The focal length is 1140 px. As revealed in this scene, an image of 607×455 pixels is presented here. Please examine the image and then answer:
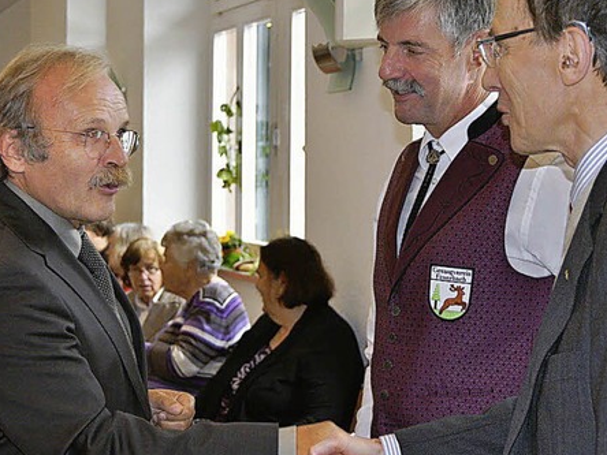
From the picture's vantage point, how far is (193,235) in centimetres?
477

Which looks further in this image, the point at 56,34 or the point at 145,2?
the point at 56,34

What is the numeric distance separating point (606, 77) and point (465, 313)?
815 mm

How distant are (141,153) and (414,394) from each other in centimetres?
450

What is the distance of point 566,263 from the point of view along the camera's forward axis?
129 cm

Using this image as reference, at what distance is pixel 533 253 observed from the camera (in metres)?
2.00

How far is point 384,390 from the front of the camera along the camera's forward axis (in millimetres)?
2197

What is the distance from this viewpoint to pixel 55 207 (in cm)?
193

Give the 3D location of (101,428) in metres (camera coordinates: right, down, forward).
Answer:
(-0.31, 0.30, 1.74)

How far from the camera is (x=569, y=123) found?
1.36 m

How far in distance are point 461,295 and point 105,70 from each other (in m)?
0.75

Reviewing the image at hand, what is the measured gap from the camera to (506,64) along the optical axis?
1436 mm

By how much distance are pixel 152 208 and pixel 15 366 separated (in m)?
4.84

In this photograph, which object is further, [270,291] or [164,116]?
[164,116]

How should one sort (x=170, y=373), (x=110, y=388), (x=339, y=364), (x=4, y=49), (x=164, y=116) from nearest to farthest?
(x=110, y=388) → (x=339, y=364) → (x=170, y=373) → (x=164, y=116) → (x=4, y=49)

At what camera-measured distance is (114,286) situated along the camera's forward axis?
204cm

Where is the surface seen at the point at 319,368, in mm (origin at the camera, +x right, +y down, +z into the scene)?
(52, 466, 3767)

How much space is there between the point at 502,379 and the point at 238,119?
402 cm

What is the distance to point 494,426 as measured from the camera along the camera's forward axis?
1.94 meters

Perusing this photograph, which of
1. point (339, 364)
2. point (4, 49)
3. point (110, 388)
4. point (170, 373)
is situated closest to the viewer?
point (110, 388)

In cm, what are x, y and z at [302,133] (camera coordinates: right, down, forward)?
(0, -43, 513)

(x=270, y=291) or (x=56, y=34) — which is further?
(x=56, y=34)

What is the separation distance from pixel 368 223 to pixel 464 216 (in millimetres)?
1838
